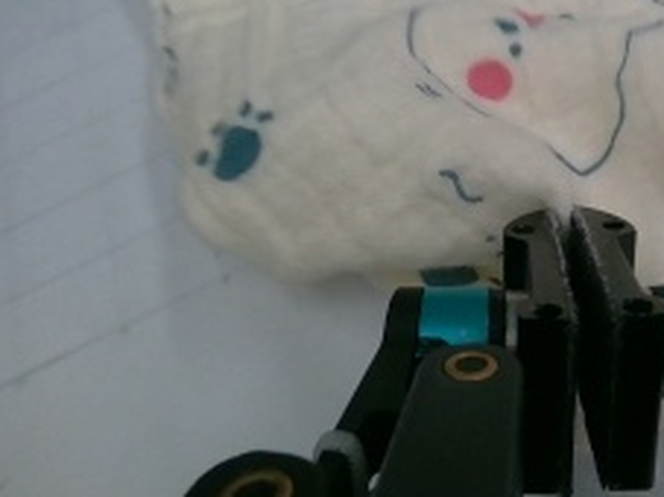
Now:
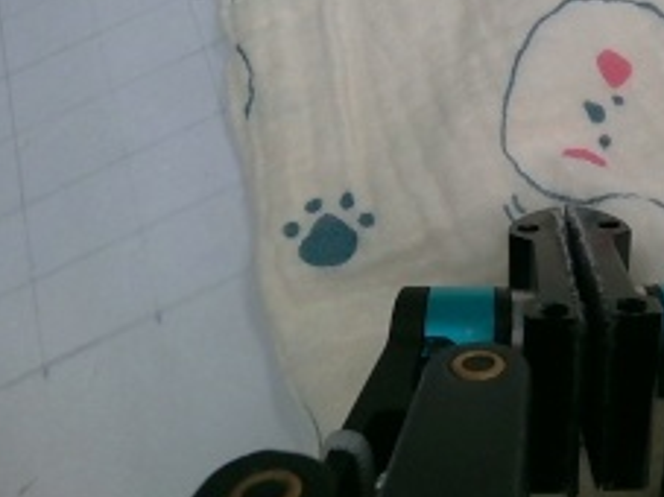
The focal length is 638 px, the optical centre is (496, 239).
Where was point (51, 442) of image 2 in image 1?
[24, 444]
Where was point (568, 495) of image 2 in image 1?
on the gripper
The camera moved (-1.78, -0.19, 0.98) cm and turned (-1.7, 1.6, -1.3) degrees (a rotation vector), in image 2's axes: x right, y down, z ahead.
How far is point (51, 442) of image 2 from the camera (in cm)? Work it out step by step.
Same point in image 1: (24, 444)
Lens distortion: small
Without the rotation = (24, 444) rotated by (1.7, -1.6, 1.3) degrees = (-4, 416)
Parallax in x = -4 − 51 = -55 px
Pixels from centre = -4 − 496 = -500 px
Depth = (focal length × move right − pixels from centre × move ahead) ÷ parallax = (638 × (-1.78) − (-500) × 0.98) ÷ (-55) = (-1135.64 − (-490)) ÷ (-55) = -645.64 ÷ (-55) = 11.7 cm
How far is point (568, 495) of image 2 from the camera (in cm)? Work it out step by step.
Same point in image 1: it moves with the camera, so can't triangulate
Depth by eye ≈ 8.0 cm
